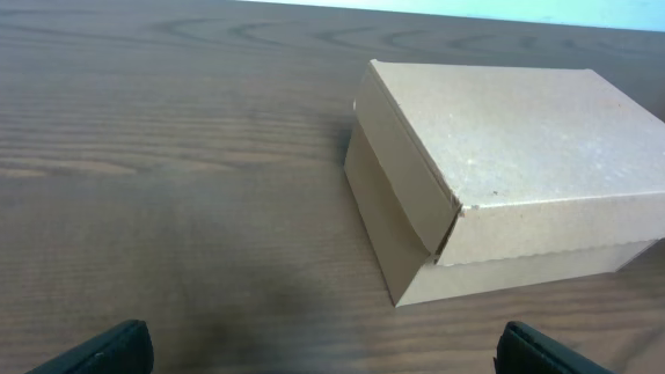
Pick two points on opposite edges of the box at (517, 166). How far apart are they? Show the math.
Physical span ~ 15.7 cm
Opposite edges: (517, 68), (517, 285)
Span in pixels = 285 - 68 = 217 px
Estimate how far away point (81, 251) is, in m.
0.24
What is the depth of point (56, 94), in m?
0.34
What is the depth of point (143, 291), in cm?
23.1
